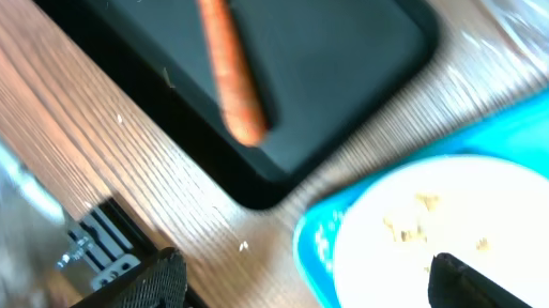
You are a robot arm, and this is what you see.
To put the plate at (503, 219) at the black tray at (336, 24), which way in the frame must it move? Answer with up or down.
up
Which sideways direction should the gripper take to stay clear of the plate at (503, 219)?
left
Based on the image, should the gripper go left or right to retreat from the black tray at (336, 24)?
left
